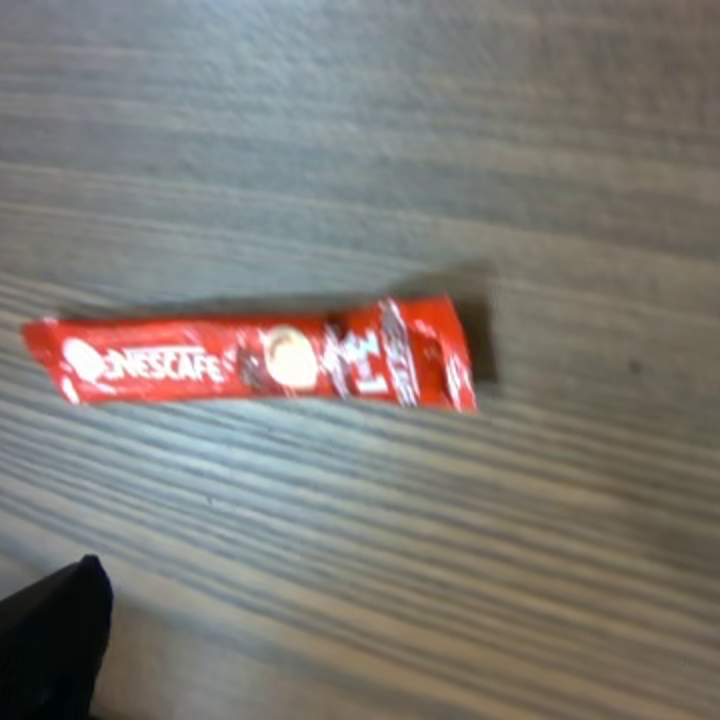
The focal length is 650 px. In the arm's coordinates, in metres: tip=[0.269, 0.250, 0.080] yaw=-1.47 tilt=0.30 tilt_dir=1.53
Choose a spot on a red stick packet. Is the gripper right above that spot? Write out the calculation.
Red stick packet: pixel (381, 351)
Where the gripper would land: (522, 366)
Gap right in the image ≈ -0.036 m
Gap up in the image ≈ 0.005 m
Image right, in the arm's axes = (cos(yaw), sin(yaw)) = (cos(-1.47), sin(-1.47)) = (0.101, -0.995)
Image up, in the arm's axes = (-sin(yaw), cos(yaw)) = (0.995, 0.101)
Move = gap right × image right + gap up × image up = -0.036 × (0.101, -0.995) + 0.005 × (0.995, 0.101) = (0.001, 0.036) m
Goal = tip + move = (0.269, 0.250) + (0.001, 0.036) = (0.270, 0.286) m
Distance to move = √(0.001² + 0.036²) = 0.036 m
Lined up (within 0.02 m)? 0.036 ≥ 0.02, so no
